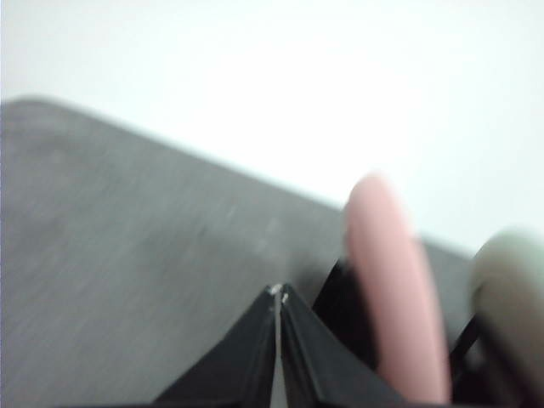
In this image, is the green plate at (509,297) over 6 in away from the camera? yes
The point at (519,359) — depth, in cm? roughly 31.3 cm
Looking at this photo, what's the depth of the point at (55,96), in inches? roughly 26.7 in
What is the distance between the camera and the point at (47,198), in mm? roughly 419 mm
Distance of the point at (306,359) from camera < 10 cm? yes
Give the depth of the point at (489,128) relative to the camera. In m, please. roughly 0.705 m
